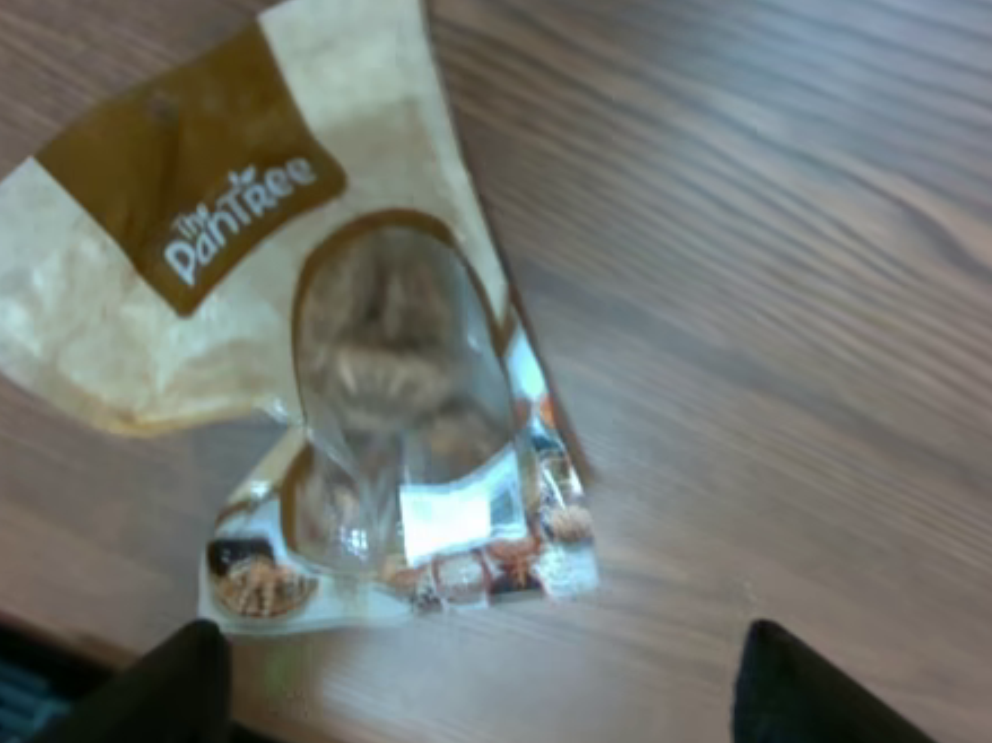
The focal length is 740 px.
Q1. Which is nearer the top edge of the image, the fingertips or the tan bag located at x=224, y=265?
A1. The tan bag located at x=224, y=265

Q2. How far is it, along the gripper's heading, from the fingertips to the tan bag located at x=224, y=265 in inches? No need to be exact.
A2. About 6 inches

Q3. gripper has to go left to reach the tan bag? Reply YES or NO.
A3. YES

